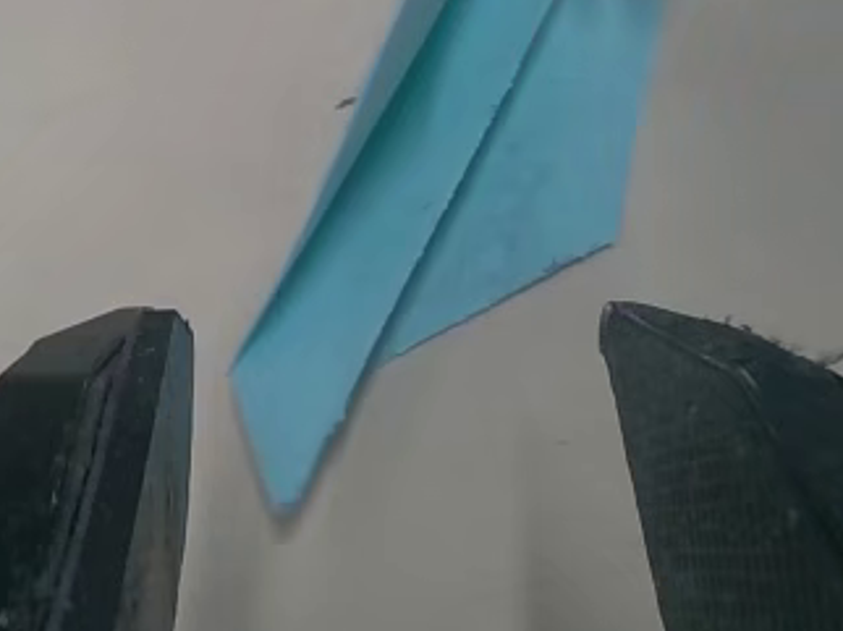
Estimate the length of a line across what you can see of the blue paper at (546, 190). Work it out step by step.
Physical span ≈ 2.9 cm
Opposite edges: (478, 155), (617, 227)
Span in pixels = √((617 - 478)² + (227 - 155)²) = 157 px
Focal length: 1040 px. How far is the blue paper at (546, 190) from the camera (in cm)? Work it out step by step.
Depth = focal length · physical span / span in pixels = 1040 · 2.9 / 157 = 19.2 cm
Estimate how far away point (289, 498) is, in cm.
16.1
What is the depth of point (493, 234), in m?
0.179
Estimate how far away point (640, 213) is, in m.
0.175
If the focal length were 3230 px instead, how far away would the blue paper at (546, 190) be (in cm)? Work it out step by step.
Depth = focal length · physical span / span in pixels = 3230 · 2.9 / 157 = 59.7 cm
